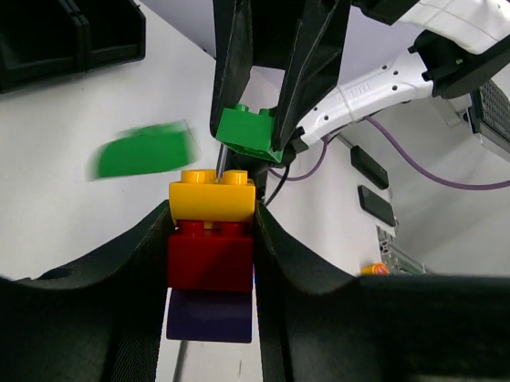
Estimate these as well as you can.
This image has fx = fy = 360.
Along whichever side is longest, how long is the purple brick seen at (201, 315)?
A: 97 mm
B: 53 mm
C: 29 mm
C
Set the gripper width for the purple brick seen at (201, 315): how wide is it?
A: 16 mm
B: 32 mm
C: 64 mm
A
How broad is the yellow brick seen at (202, 197)?
A: 45 mm
B: 63 mm
C: 32 mm
C
Which one's further back, the purple brick seen at (201, 315) or the black divided tray seen at (42, 12)?
A: the black divided tray
B: the purple brick
A
